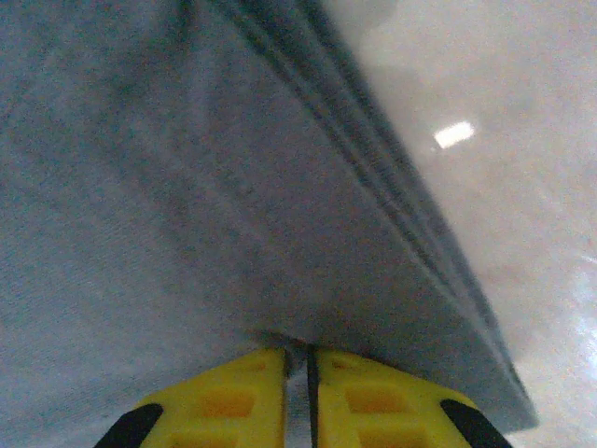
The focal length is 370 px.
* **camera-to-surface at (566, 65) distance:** 53 millimetres.
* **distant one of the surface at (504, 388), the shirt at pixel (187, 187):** The surface at (504, 388).
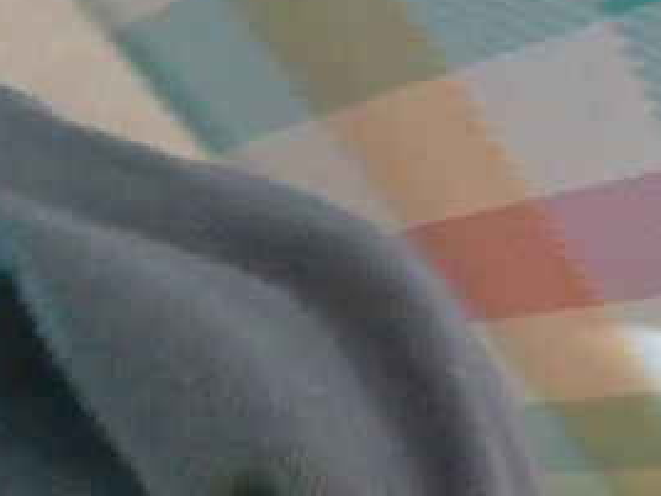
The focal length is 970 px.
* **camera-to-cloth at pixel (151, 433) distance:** 90 millimetres.
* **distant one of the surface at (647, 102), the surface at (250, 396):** The surface at (647, 102).
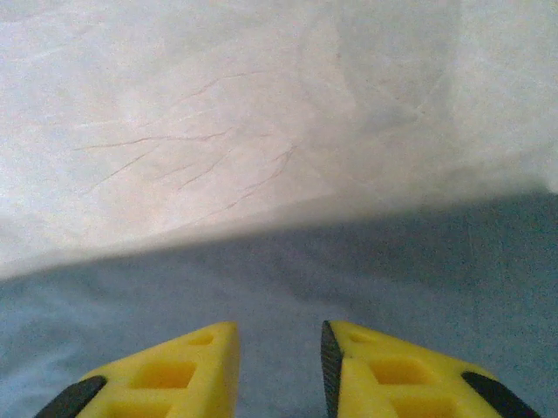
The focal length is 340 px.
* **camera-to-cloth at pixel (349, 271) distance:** 115 millimetres.
